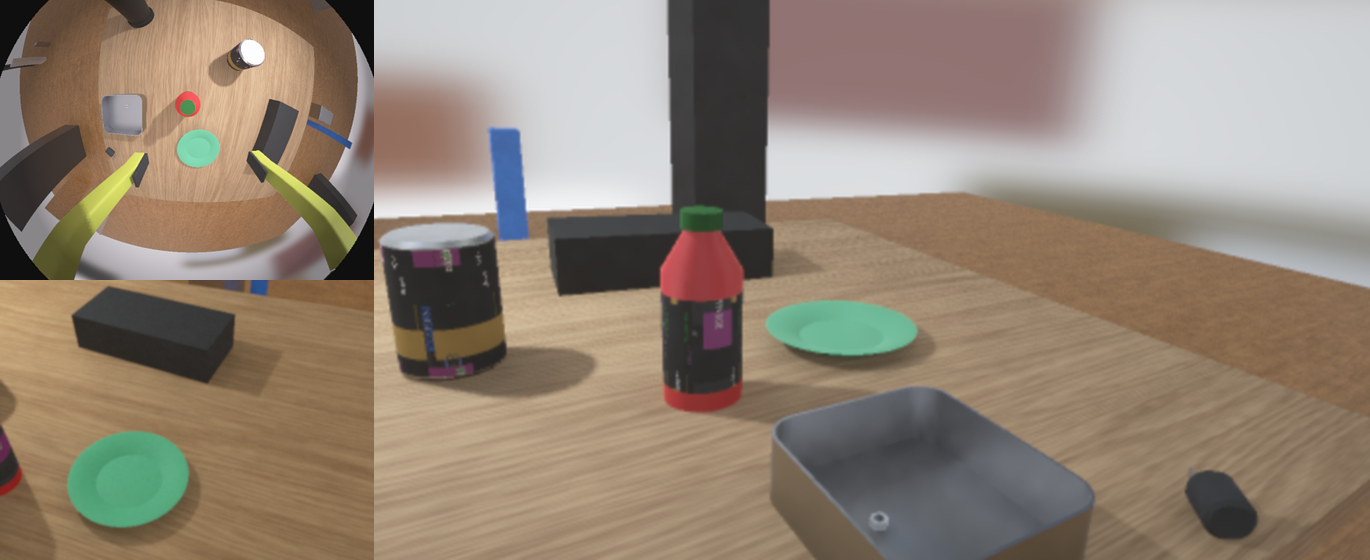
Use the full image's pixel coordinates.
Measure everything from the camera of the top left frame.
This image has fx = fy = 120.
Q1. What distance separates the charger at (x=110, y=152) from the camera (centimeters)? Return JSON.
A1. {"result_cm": 41.9}

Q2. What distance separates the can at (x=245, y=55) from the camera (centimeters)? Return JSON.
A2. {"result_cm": 21.3}

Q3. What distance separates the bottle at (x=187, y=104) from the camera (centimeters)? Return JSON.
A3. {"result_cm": 23.0}

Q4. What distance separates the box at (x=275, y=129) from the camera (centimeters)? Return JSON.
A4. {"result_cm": 33.3}

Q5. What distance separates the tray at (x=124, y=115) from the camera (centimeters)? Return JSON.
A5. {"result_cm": 38.1}

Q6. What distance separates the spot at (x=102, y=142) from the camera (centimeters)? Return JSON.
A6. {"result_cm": 124.5}

